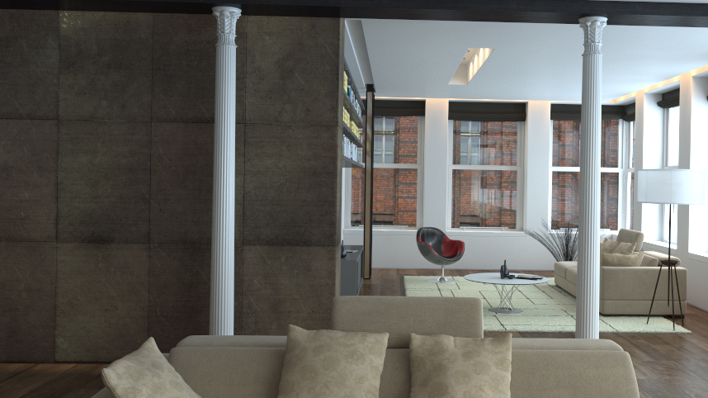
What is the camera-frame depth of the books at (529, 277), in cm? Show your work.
Edges: (516, 275), (542, 278)
Real span across the line of sight ~ 31.4 cm
Span in pixels = sqrt((542 - 516)**2 + (278 - 275)**2) = 26 px
Focal length ~ 730 px
Distance from the camera = focal length * real span / span in pixels = 730 * 31.4 / 26 = 881.6 cm
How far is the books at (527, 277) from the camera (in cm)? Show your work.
Edges: (514, 276), (544, 278)
Real span across the line of sight ~ 35.7 cm
Span in pixels = sqrt((544 - 514)**2 + (278 - 276)**2) = 30 px
Distance from the camera = focal length * real span / span in pixels = 730 * 35.7 / 30 = 868.7 cm
